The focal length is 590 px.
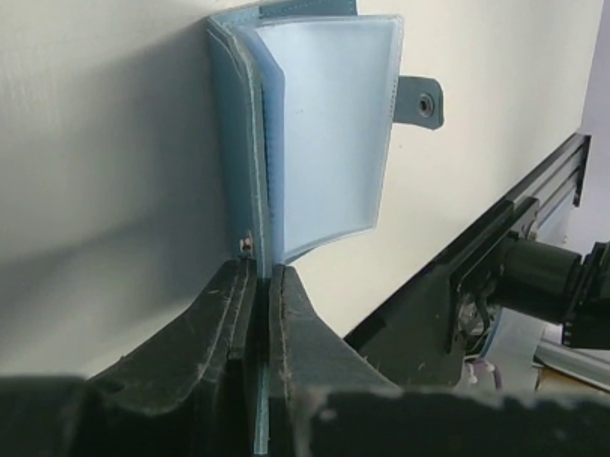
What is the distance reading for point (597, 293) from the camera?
437 millimetres

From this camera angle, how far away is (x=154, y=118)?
17.3cm

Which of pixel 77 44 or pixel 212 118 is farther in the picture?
pixel 212 118

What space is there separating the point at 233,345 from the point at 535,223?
54.3 cm

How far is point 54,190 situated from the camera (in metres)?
0.152

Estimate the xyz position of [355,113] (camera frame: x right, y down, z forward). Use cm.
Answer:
(1.8, -4.2, 21.6)

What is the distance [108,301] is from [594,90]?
0.680 meters

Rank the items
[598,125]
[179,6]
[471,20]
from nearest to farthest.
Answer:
[179,6], [471,20], [598,125]

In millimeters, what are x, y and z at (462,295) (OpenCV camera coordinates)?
(116, 49, 447)

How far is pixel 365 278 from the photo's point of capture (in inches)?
12.83

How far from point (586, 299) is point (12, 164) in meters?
0.419

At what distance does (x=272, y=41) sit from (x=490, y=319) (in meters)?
0.395

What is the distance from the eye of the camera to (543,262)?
1.569ft

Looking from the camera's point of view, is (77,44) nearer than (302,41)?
Yes

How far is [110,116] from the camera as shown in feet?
0.526

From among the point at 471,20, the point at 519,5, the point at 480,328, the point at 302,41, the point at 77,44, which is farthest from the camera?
the point at 480,328

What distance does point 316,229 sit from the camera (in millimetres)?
232

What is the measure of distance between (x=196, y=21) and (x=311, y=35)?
0.126ft

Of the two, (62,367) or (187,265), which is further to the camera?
(187,265)

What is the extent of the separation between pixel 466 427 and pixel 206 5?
6.68 inches

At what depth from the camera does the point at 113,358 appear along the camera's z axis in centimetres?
18.6

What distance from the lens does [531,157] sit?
21.60 inches

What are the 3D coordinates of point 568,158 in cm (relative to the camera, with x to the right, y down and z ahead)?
(30.0, -8.0, 67.9)
